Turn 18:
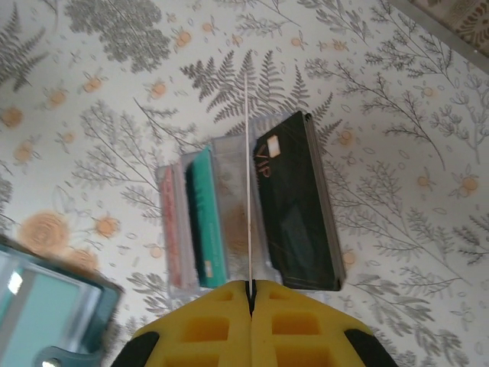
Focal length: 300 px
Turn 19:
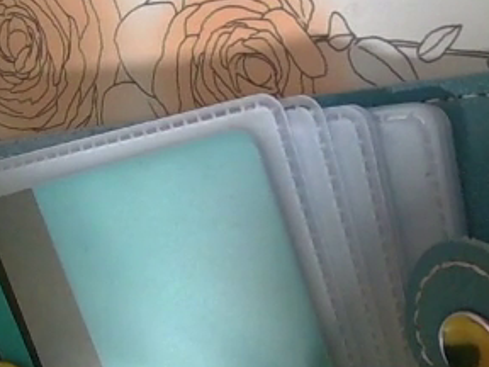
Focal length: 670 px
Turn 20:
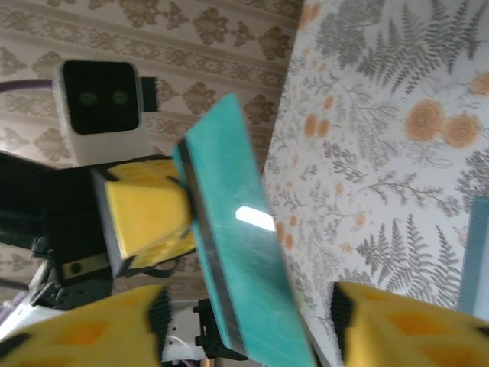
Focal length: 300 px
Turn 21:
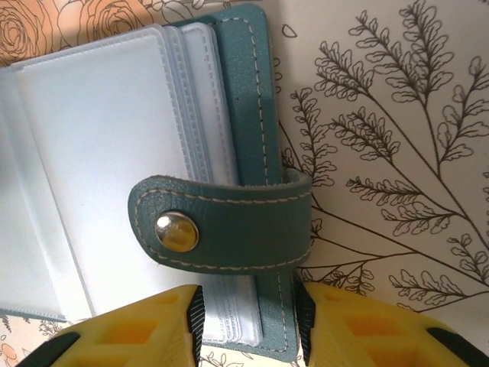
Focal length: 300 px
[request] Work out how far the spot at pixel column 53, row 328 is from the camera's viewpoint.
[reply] 5.6 inches
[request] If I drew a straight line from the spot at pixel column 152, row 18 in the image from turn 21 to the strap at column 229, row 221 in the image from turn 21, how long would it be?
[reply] 2.5 inches
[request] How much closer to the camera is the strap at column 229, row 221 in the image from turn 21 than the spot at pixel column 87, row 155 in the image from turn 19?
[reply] 1.2 inches
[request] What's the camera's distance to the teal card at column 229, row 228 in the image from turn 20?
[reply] 4.0 inches
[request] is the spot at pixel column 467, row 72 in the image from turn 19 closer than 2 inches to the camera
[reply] No
